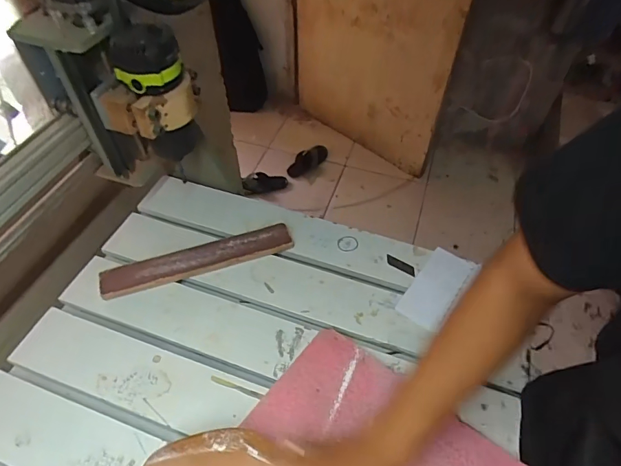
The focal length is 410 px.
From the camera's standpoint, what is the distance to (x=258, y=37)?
6.859 feet

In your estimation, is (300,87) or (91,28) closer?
(91,28)

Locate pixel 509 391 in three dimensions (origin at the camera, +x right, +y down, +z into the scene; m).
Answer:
(0.273, 0.217, 0.561)

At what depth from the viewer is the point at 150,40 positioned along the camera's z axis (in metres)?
0.472

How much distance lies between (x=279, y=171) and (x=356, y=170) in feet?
1.291

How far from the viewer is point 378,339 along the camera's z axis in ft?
1.993

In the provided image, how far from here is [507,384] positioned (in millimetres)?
569

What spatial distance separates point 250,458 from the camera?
455 millimetres

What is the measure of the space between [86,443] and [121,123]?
405 mm

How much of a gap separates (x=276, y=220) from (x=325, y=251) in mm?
100

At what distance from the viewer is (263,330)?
61.1 cm

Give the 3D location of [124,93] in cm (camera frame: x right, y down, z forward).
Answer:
(-23.3, -17.4, 52.5)

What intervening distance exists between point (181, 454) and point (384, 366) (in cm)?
27.9

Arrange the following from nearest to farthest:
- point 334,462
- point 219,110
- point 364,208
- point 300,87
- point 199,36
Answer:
1. point 334,462
2. point 199,36
3. point 219,110
4. point 364,208
5. point 300,87

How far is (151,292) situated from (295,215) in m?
0.269

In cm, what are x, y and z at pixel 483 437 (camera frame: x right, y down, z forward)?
(21.5, 25.5, 51.0)

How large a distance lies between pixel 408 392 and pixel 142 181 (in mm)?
499

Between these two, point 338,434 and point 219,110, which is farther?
point 219,110

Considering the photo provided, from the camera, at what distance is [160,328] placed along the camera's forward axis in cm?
60.6

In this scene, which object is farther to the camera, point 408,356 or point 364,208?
point 364,208

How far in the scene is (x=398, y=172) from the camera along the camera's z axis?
192.1 centimetres

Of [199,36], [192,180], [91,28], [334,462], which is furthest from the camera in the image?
[199,36]

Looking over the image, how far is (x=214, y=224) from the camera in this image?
728 mm
